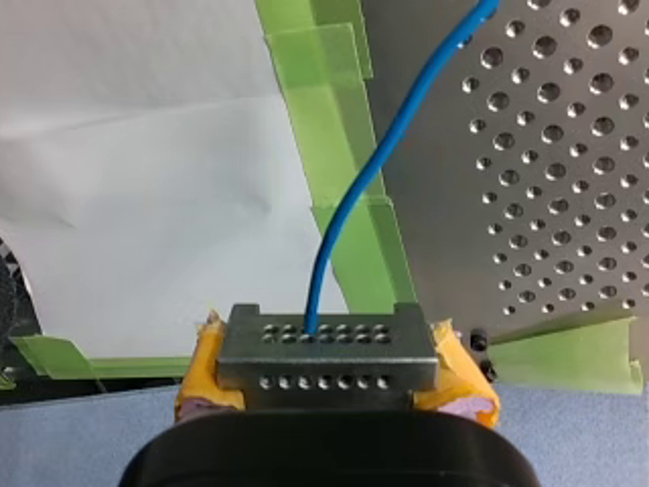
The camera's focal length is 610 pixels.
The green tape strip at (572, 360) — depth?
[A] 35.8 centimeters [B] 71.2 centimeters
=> A
